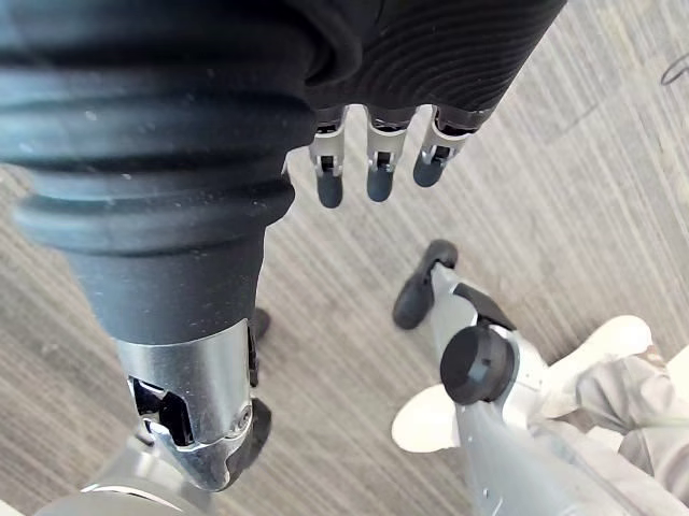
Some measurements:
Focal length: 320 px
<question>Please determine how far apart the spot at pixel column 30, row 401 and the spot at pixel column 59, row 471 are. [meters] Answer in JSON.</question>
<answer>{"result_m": 0.143}</answer>
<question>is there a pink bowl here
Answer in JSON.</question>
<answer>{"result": false}</answer>
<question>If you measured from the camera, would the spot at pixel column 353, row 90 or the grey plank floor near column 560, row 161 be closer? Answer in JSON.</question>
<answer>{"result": "spot at pixel column 353, row 90"}</answer>
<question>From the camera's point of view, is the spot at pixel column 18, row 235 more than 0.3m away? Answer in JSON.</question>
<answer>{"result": true}</answer>
